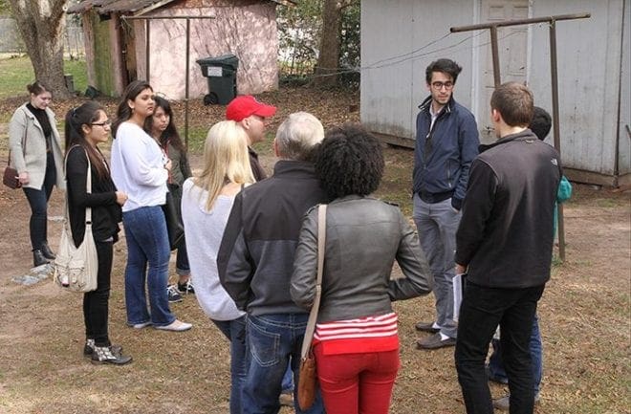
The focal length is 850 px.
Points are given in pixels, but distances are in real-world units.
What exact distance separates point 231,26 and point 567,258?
14463 millimetres

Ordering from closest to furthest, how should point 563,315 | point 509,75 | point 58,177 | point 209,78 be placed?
point 563,315 → point 58,177 → point 509,75 → point 209,78

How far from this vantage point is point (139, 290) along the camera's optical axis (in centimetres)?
585

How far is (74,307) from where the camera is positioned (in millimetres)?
6465

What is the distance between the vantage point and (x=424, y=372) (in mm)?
5203

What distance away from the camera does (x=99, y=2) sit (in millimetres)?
21484

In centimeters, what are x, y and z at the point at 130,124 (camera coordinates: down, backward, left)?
(-51, -530, 115)

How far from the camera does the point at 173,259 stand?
7.84 meters

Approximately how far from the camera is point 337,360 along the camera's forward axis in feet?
10.4

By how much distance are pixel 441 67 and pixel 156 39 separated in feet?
51.7

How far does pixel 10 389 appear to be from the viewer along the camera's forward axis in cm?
502

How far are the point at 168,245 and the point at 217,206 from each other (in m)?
2.12

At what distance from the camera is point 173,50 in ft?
66.1

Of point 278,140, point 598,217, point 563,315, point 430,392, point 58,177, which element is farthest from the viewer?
point 598,217

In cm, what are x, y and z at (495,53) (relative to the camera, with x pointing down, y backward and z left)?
(-123, -684, -144)

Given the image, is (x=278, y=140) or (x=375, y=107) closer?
(x=278, y=140)

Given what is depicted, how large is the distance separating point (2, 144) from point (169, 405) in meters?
11.3

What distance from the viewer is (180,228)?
19.1 feet

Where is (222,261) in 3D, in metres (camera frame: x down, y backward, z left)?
(0.22, -3.38, 0.37)

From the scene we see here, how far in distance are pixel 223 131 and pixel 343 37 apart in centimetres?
1762

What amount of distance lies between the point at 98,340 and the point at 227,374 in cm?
83

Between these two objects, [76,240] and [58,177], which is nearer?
[76,240]
